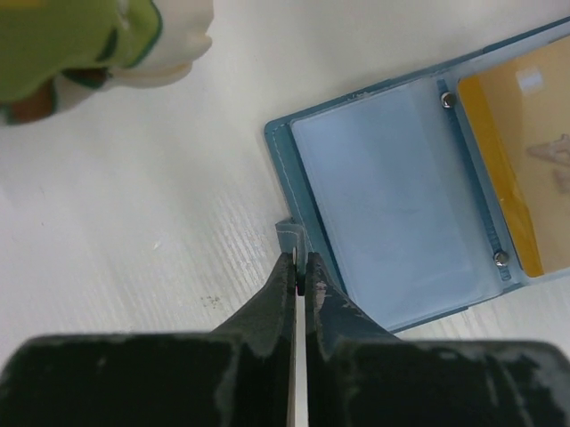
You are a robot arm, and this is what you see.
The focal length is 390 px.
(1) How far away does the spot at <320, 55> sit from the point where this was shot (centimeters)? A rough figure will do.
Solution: 17 cm.
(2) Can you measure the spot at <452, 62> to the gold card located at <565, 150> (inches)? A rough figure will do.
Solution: 2 in.
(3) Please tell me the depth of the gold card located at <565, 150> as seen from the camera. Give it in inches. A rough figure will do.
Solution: 6 in.
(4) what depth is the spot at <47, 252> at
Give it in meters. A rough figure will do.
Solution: 0.18 m.
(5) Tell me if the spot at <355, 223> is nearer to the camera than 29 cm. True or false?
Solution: True.
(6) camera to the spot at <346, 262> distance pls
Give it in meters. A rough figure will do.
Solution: 0.17 m.
